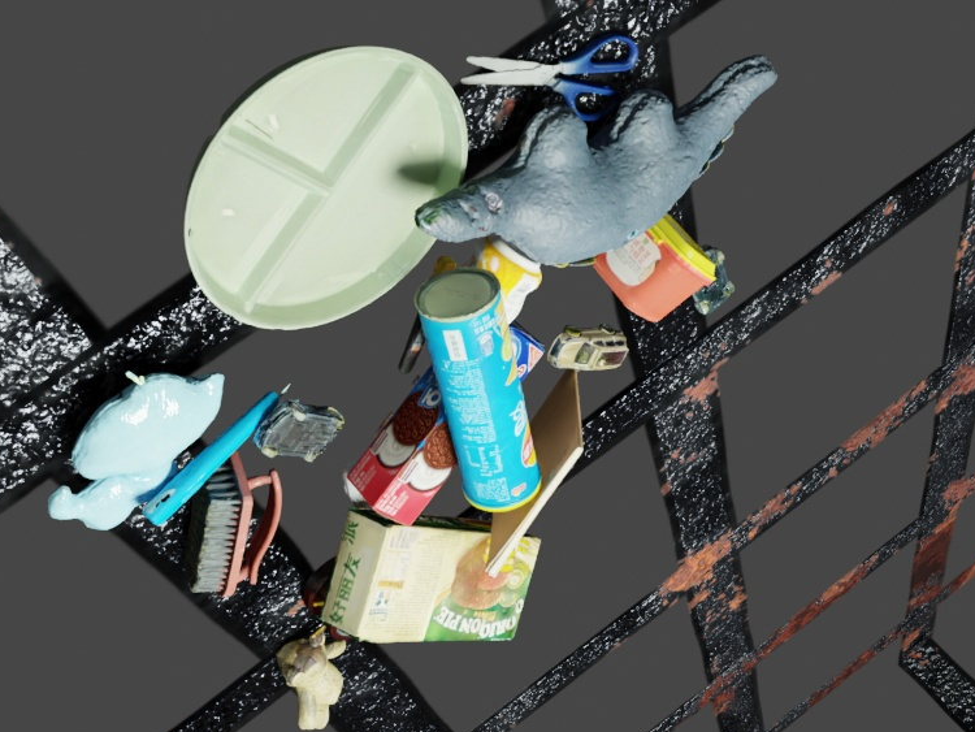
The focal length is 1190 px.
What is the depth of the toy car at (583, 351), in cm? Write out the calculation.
Edge pixels: (547, 349), (629, 349)
True size ~ 8.0 cm
Apparent size = 629 - 547 = 82 px
Depth = focal length * true size / apparent size = 1190 * 8.0 / 82 = 116.1 cm
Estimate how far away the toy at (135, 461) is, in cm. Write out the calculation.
Edge pixels: (215, 373), (95, 530)
True size ~ 14.9 cm
Apparent size = sqrt((215 - 95)**2 + (530 - 373)**2) = 198 px
Depth = focal length * true size / apparent size = 1190 * 14.9 / 198 = 89.6 cm
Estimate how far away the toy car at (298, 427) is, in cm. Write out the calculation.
Edge pixels: (256, 430), (341, 429)
True size ~ 7.2 cm
Apparent size = sqrt((341 - 256)**2 + (430 - 429)**2) = 85 px
Depth = focal length * true size / apparent size = 1190 * 7.2 / 85 = 100.8 cm
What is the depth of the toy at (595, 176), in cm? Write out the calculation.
Edge pixels: (416, 221), (776, 74)
True size ~ 31.5 cm
Apparent size = sqrt((776 - 416)**2 + (221 - 74)**2) = 389 px
Depth = focal length * true size / apparent size = 1190 * 31.5 / 389 = 96.4 cm
